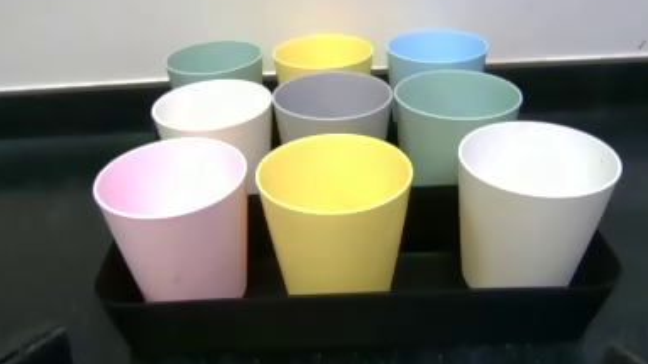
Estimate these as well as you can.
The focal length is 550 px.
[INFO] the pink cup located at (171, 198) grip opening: 7 cm
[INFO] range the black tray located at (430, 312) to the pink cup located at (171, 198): 16 cm
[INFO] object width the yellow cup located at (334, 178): 6 cm
